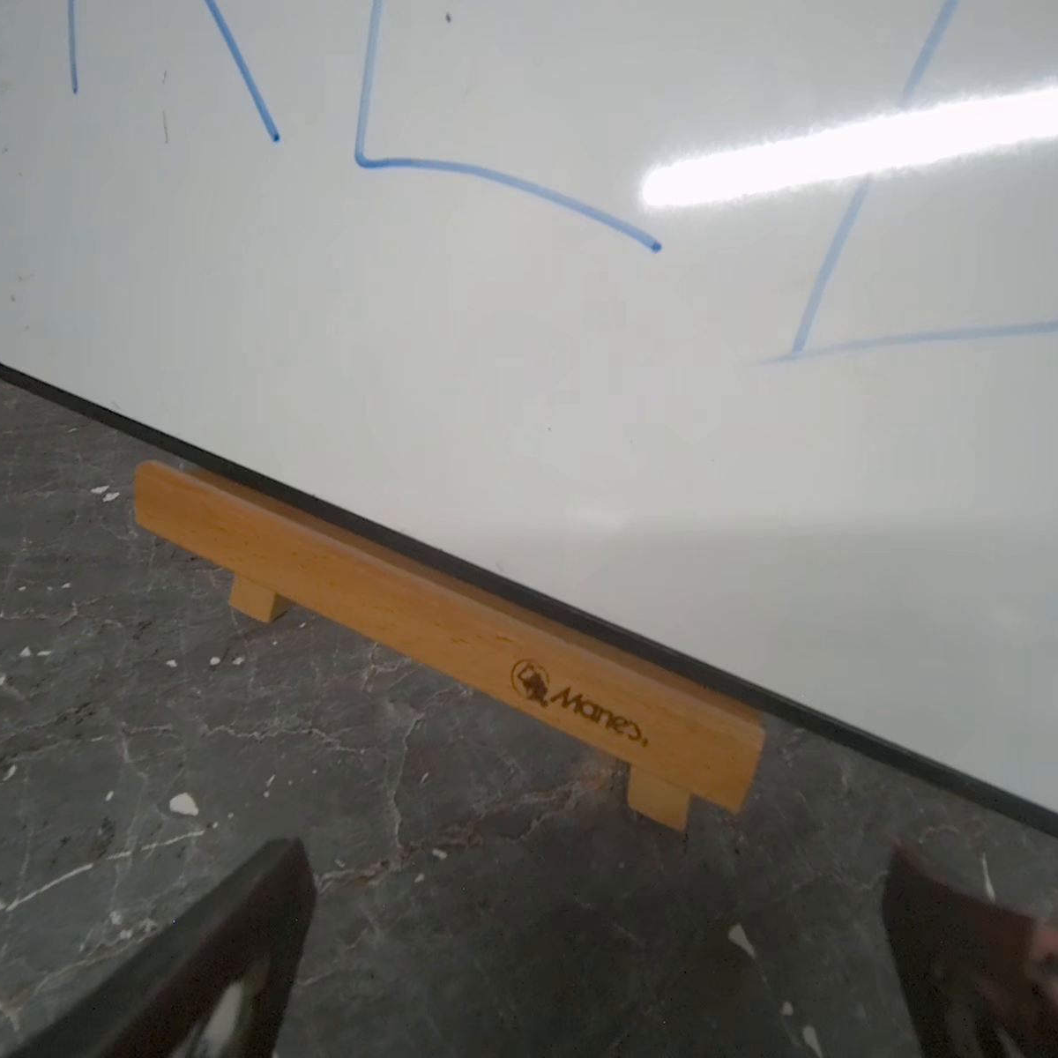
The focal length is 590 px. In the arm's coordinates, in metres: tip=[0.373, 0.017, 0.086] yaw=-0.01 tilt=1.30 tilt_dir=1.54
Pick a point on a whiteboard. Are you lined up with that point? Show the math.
Whiteboard: at (927, 350)
Where the gripper would land, going straight down: (583, 995)
Error right in the image ≈ 0.056 m
Error up in the image ≈ 0.073 m
Image right, in the arm's axes = (cos(yaw), sin(yaw)) = (cos(-0.01), sin(-0.01)) = (1.000, -0.010)
Image up, in the arm's axes = (-sin(yaw), cos(yaw)) = (0.010, 1.000)
Move = error right × image right + error up × image up = 0.056 × (1.000, -0.010) + 0.073 × (0.010, 1.000) = (0.057, 0.072) m
New position = tip + move = (0.373, 0.017) + (0.057, 0.072) = (0.430, 0.089) m
Distance to move = √(0.057² + 0.072²) = 0.092 m
Lined up (within 0.02 m)? 0.092 ≥ 0.02, so no
